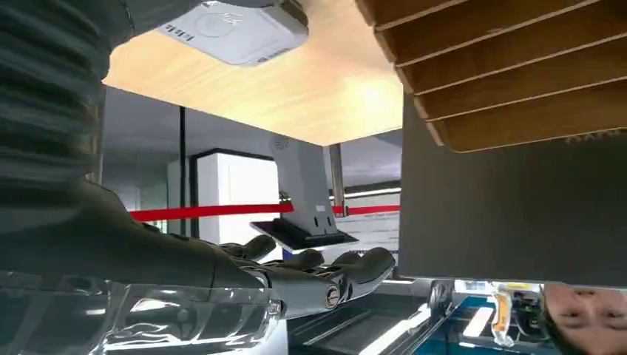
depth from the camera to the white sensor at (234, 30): 0.253 m
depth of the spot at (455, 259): 0.293 m
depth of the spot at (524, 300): 1.864 m
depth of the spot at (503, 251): 0.274 m
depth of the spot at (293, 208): 1.557 m
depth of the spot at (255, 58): 0.300 m
